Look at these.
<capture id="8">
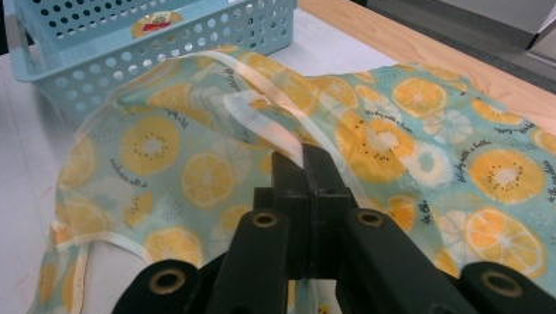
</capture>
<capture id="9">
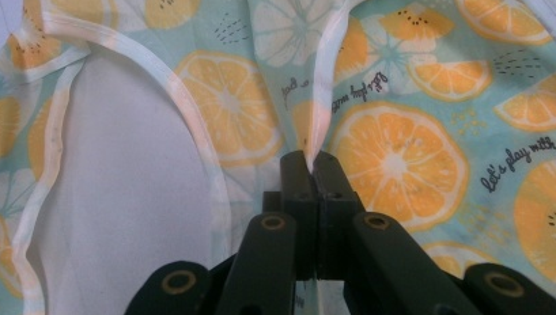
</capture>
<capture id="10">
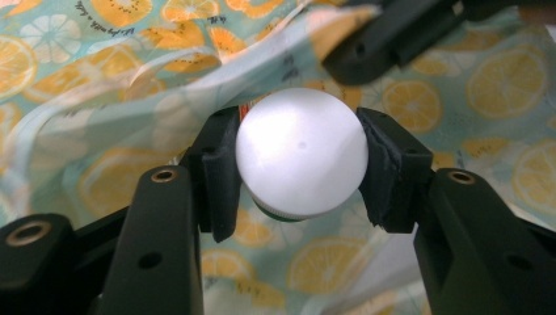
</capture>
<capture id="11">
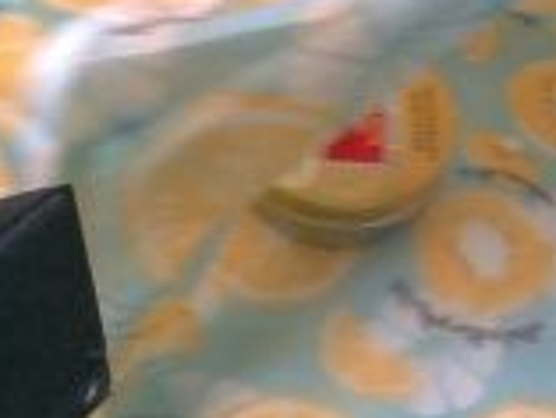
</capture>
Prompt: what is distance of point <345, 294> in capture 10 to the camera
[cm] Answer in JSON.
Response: {"result_cm": 17.1}

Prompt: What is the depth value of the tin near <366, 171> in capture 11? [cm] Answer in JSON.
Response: {"result_cm": 22.6}

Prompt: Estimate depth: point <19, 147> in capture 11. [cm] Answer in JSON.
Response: {"result_cm": 15.3}

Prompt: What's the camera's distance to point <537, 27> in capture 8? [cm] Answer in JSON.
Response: {"result_cm": 125.9}

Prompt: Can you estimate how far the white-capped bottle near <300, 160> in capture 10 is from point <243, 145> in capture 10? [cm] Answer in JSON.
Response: {"result_cm": 1.7}

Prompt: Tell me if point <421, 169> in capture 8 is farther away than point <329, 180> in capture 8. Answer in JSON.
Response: {"result": true}

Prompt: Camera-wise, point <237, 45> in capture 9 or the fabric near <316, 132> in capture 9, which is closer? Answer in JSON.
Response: {"result": "fabric near <316, 132> in capture 9"}

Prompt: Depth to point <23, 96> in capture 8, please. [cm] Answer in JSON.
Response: {"result_cm": 36.4}

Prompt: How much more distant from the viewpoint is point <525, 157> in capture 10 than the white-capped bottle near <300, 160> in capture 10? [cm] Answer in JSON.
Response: {"result_cm": 11.6}

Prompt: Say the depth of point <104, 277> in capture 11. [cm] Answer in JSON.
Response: {"result_cm": 16.3}

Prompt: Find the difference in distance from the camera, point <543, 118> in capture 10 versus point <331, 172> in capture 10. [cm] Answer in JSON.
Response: {"result_cm": 11.3}

